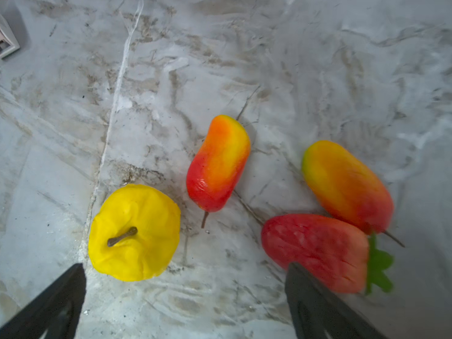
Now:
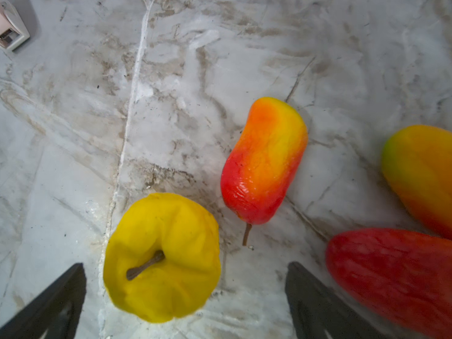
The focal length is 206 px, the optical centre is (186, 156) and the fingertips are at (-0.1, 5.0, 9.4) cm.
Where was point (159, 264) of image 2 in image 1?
[133, 236]
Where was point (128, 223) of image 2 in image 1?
[109, 205]
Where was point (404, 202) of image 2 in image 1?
[315, 195]
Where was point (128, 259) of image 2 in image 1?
[108, 232]
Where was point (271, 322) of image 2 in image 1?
[221, 289]
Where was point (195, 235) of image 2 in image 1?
[161, 213]
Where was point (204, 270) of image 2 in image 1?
[166, 237]
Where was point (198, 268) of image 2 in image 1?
[162, 236]
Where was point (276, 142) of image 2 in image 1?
[228, 150]
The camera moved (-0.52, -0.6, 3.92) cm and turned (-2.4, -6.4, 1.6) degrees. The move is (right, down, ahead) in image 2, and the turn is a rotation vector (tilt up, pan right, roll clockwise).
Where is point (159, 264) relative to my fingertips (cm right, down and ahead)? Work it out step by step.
In image 1: (133, 236)
Lens distortion: small
Without the rotation = (133, 236) rotated by (2.4, 6.4, -1.6) degrees = (160, 226)
Disparity in y = 226 - 264 = -38 px
Pixels from centre = 226 - 156 = 70 px
Depth = (focal length · move down - pixels from centre · move ahead) / disparity = (206 · (-0.6) - 70 · 3.92) / (-38) = (-123.6 - 274.4) / (-38) = -398 / (-38) = 10.5 cm
Right of the camera ≈ -1.4 cm
Down from the camera ≈ 5.2 cm
From the fingertips = (right, down, depth) - fingertips = (-1.4, 5.2, 10.5) - (-0.1, 5.0, 9.4) = (-1.3, 0.2, 1.1) cm
Between the fingers? maybe
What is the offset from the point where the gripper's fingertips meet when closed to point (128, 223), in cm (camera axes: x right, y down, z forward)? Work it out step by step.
In image 1: (109, 205)
Lens distortion: small
Without the rotation = (109, 205) rotated by (2.4, 6.4, -1.6) degrees = (136, 196)
Disparity in y = 196 - 223 = -27 px
Pixels from centre = 196 - 156 = 40 px
Depth = (focal length · move down - pixels from centre · move ahead) / disparity = (206 · (-0.6) - 40 · 3.92) / (-27) = (-123.6 - 156.8) / (-27) = -280.4 / (-27) = 10.4 cm
Right of the camera ≈ -2.9 cm
Down from the camera ≈ 3.2 cm
From the fingertips = (right, down, depth) - fingertips = (-2.9, 3.2, 10.4) - (-0.1, 5.0, 9.4) = (-2.8, -1.8, 1.0) cm
Between the fingers? no
